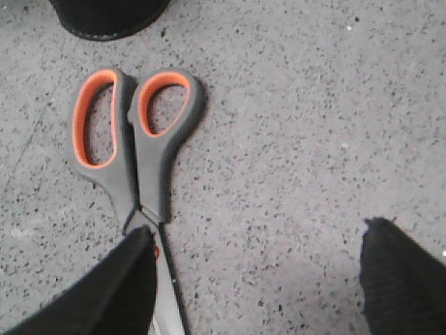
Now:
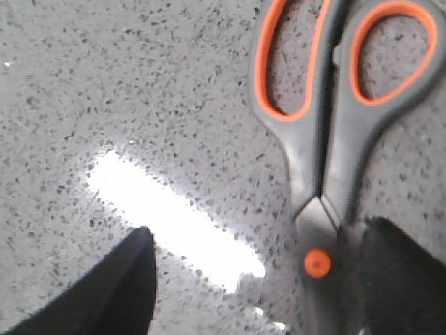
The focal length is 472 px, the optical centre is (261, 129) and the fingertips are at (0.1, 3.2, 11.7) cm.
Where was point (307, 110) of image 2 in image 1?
[116, 154]
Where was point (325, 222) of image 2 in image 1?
[148, 224]
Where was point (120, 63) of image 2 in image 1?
out of view
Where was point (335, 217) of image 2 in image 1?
[154, 219]
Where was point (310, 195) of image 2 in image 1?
[131, 210]
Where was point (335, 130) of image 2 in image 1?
[139, 160]
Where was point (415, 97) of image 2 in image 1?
[187, 122]
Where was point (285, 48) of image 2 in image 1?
[96, 129]
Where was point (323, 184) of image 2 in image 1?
[140, 200]
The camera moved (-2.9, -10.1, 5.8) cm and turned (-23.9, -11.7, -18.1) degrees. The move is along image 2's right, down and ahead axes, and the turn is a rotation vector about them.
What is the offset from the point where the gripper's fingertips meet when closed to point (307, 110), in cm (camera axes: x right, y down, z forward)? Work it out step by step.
Same point in image 1: (116, 154)
Lens distortion: small
Without the rotation = (116, 154) rotated by (23.9, 11.7, 18.1) degrees = (240, -80)
Disparity in y = -80 - 110 = -190 px
Pixels from centre = -80 - 129 = -209 px
Depth = (focal length * move down - pixels from centre * move ahead) / disparity = (472 * (-10.1) - (-209) * 5.8) / (-190) = (-4767.2 - (-1212.2)) / (-190) = -3555 / (-190) = 18.7 cm
Right of the camera = (x - centre x) * depth / focal length = (307 - 261) * 18.7 / 472 = 1.8 cm
Down from the camera = (y - centre y) * depth / focal length = (110 - 129) * 18.7 / 472 = -0.8 cm
Offset = (right, down, depth) - fingertips = (1.8, -0.8, 18.7) - (0.1, 3.2, 11.7) = (1.7, -4.0, 7.0) cm
Between the fingers? no
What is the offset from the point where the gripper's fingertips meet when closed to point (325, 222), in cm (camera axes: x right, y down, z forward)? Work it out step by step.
Same point in image 1: (148, 224)
Lens distortion: small
Without the rotation = (148, 224) rotated by (23.9, 11.7, 18.1) degrees = (253, 2)
Disparity in y = 2 - 222 = -220 px
Pixels from centre = 2 - 129 = -127 px
Depth = (focal length * move down - pixels from centre * move ahead) / disparity = (472 * (-10.1) - (-127) * 5.8) / (-220) = (-4767.2 - (-736.6)) / (-220) = -4030.6 / (-220) = 18.3 cm
Right of the camera = (x - centre x) * depth / focal length = (325 - 261) * 18.3 / 472 = 2.5 cm
Down from the camera = (y - centre y) * depth / focal length = (222 - 129) * 18.3 / 472 = 3.6 cm
Offset = (right, down, depth) - fingertips = (2.5, 3.6, 18.3) - (0.1, 3.2, 11.7) = (2.4, 0.4, 6.6) cm
Between the fingers? no
